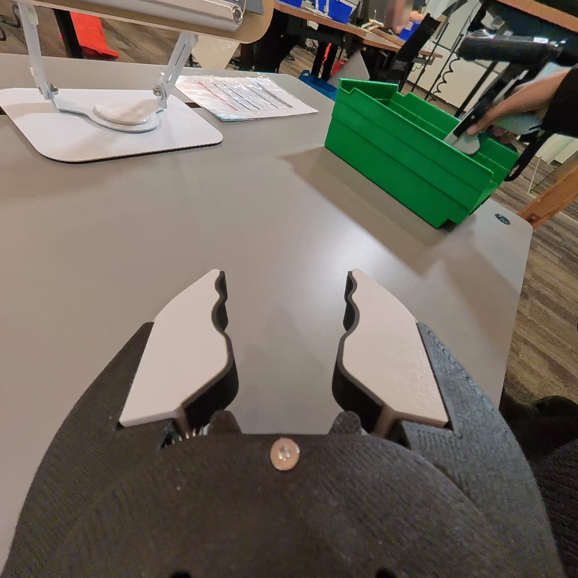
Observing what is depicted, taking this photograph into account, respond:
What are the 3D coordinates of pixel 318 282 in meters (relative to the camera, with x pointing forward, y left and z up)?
(0.256, -0.031, 0.007)

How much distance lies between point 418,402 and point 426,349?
0.02 meters

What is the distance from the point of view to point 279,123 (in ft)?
1.57

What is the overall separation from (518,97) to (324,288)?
45.1 centimetres

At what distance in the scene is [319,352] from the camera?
0.21 metres

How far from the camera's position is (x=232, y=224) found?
10.75 inches

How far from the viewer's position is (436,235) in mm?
390

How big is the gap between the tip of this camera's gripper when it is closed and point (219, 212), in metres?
0.17

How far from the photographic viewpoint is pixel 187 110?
0.40 m

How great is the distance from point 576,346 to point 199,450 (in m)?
2.36

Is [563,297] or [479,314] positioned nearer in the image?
[479,314]

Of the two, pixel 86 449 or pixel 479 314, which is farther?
pixel 479 314

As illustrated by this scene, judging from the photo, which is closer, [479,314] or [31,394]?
[31,394]

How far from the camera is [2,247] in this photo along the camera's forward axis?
0.19 m

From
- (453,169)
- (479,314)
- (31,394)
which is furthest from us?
(453,169)

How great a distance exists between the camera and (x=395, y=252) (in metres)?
0.33

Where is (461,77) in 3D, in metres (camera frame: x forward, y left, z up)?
(4.457, -3.173, 3.887)

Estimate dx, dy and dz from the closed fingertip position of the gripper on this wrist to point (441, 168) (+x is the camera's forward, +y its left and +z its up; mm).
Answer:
(206, -222, 165)

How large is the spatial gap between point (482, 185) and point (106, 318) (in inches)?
17.70

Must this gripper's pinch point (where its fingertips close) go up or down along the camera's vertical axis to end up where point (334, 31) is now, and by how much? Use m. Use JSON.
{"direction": "up", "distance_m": 2.255}

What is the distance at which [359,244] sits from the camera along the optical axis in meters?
0.32

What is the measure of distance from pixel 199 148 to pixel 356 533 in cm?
41.5

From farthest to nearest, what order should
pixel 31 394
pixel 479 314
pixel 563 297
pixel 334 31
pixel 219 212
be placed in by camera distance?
pixel 334 31 > pixel 563 297 > pixel 479 314 > pixel 219 212 > pixel 31 394

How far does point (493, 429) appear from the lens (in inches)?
2.29

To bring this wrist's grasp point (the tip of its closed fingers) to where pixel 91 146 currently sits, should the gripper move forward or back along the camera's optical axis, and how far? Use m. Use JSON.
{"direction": "forward", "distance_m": 0.135}

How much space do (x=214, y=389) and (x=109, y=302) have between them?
0.17 m

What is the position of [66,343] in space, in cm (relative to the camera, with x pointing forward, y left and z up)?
(16.1, 14.8, -3.6)
